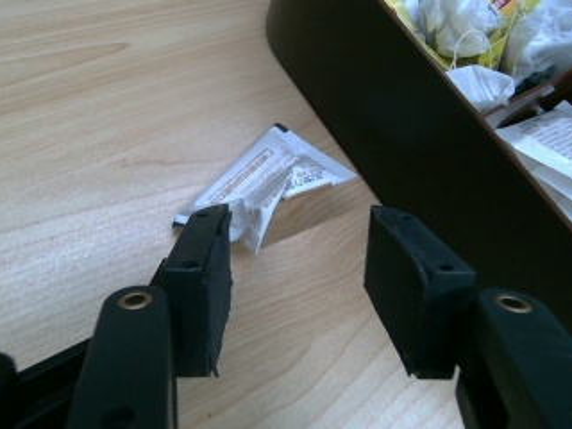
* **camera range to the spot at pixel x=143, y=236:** 14 cm
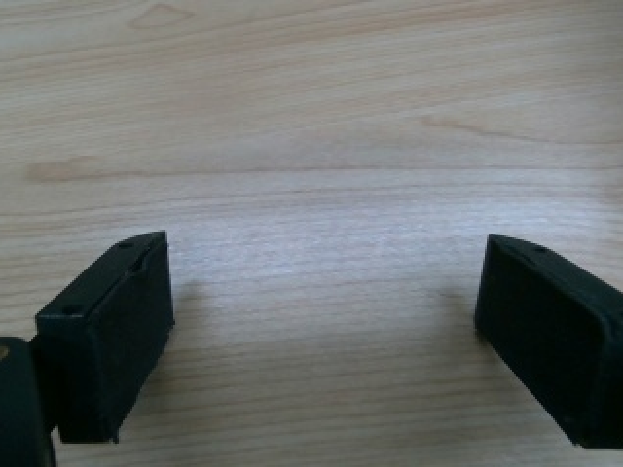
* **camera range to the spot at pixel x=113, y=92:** 13 cm
